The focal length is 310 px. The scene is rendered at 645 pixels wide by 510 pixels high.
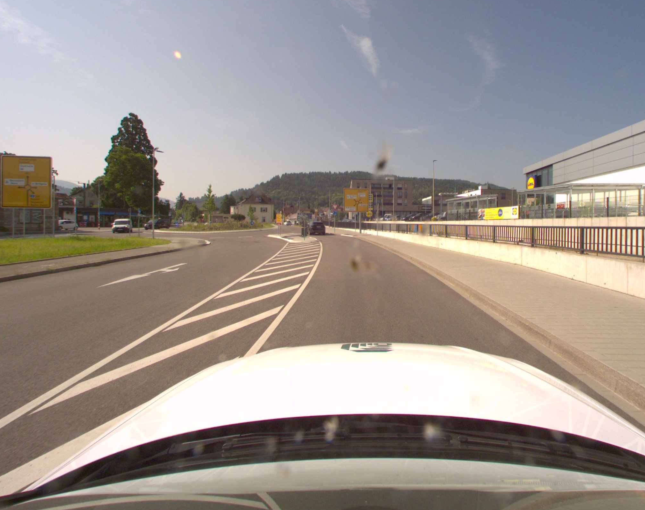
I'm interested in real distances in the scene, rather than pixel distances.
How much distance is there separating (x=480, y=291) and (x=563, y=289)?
5.92 feet

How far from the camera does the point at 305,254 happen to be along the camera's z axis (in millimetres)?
16840

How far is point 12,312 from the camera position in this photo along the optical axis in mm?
6643

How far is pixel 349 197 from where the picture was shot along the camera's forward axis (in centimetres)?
3793

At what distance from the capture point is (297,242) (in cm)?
2667

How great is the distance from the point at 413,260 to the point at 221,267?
7550mm

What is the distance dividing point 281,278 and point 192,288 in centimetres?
225

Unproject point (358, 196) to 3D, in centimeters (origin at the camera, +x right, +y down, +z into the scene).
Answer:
(470, -720, 3777)

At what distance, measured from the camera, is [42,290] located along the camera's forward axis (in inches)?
343

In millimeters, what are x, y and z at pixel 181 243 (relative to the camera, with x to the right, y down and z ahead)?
(-10908, -1048, 26308)

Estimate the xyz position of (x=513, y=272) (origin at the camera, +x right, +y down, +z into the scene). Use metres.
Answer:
(5.44, 0.51, 8.26)

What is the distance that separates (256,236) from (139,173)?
53463mm

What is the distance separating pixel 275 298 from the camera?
6.86m

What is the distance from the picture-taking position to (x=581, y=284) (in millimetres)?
6519

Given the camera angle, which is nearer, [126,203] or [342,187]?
[342,187]

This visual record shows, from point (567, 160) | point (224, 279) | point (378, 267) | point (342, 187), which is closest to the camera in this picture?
point (224, 279)

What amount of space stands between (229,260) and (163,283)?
5497 millimetres

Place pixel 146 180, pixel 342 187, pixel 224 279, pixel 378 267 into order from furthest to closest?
pixel 146 180 → pixel 342 187 → pixel 378 267 → pixel 224 279

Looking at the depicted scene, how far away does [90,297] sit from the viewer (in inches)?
307

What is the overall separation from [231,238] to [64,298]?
2617cm

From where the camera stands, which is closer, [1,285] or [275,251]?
[1,285]

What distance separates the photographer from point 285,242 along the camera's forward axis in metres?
26.7

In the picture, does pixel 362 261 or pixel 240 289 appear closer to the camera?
pixel 240 289
